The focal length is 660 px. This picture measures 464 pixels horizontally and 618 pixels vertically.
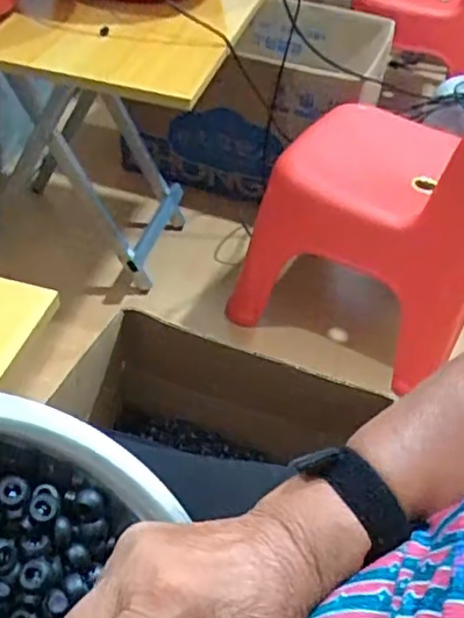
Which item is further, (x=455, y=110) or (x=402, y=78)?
(x=402, y=78)

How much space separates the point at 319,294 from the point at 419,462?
88.7 cm

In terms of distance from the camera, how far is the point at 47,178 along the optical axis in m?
1.452

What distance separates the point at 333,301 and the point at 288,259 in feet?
0.475

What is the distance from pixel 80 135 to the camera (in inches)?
58.10

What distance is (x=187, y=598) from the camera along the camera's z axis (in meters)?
0.244

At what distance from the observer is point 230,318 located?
4.126 ft

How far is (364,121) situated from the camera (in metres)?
1.191

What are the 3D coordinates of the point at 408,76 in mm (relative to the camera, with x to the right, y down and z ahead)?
(552, -726, 2153)

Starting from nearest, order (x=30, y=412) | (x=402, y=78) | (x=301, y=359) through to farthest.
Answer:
(x=30, y=412) → (x=301, y=359) → (x=402, y=78)

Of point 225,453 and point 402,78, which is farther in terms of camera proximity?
point 402,78

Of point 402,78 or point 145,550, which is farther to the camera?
point 402,78

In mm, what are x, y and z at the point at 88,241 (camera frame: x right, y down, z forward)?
(-292, -137, 1347)

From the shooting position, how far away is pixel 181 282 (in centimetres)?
128.3

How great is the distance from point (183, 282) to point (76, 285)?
0.221m

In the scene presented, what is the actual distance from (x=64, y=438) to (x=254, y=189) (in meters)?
1.163

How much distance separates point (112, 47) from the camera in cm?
89.4

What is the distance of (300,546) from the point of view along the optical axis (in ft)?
0.940

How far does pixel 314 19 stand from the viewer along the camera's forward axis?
1.507 metres

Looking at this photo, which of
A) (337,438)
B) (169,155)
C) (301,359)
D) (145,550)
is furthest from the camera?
(169,155)

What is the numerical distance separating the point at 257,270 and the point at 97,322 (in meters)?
0.319

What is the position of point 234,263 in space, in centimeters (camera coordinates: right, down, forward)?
(0.4, -9.2, 135.8)

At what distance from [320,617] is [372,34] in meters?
1.577
